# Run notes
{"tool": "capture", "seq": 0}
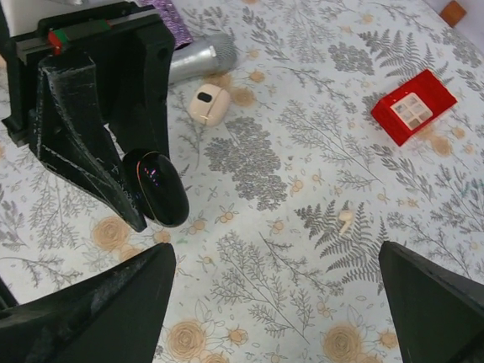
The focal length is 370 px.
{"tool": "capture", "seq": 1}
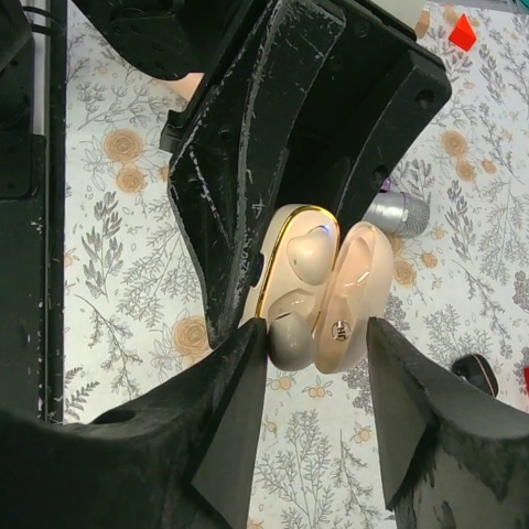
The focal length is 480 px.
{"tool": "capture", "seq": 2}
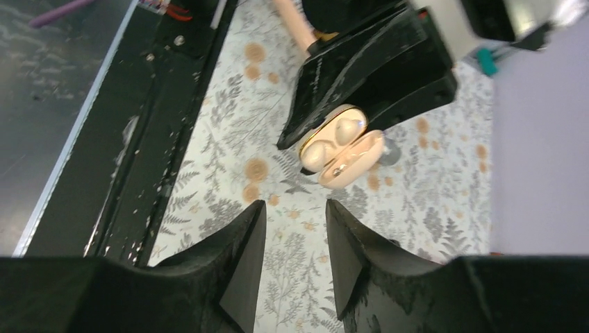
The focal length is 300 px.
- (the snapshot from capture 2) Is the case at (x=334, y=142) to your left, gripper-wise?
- no
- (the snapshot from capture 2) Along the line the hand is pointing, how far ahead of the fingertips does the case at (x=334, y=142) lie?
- Along the tool axis, the case at (x=334, y=142) sits beyond the tool tip by 6.1 cm.
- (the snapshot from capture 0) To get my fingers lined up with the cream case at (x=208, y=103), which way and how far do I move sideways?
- In the left-right direction, the cream case at (x=208, y=103) is displaced from the claw by 8.7 cm left.
